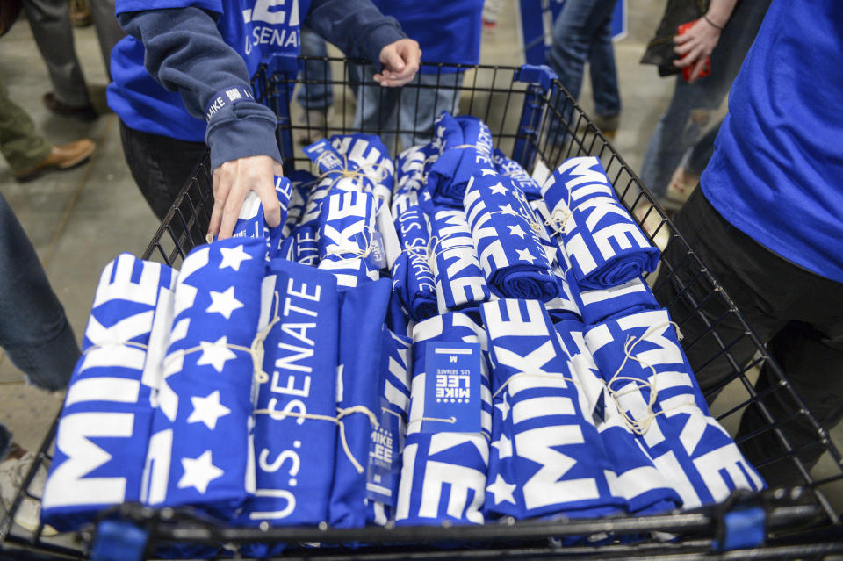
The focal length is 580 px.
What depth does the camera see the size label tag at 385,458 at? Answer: 0.55 metres.
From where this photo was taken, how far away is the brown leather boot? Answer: 1.77 metres.
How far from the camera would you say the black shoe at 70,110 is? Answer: 1.99 metres.
